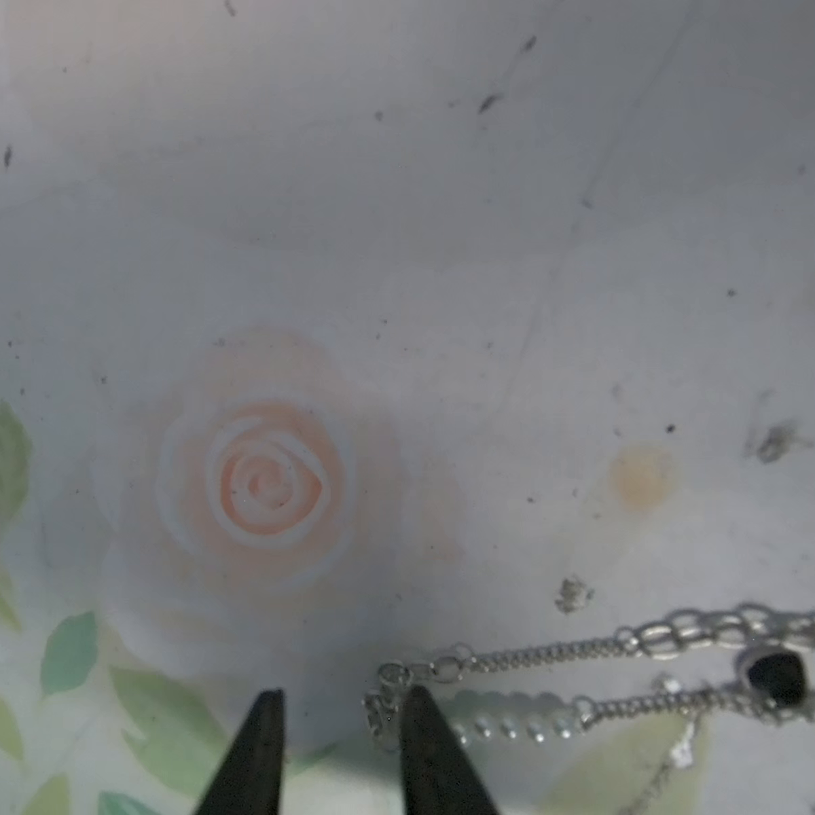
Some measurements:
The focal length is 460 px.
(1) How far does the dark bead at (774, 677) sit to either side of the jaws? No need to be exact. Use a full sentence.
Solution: Measured sideways from the fingers, the position of the dark bead at (774, 677) is 3 inches right.
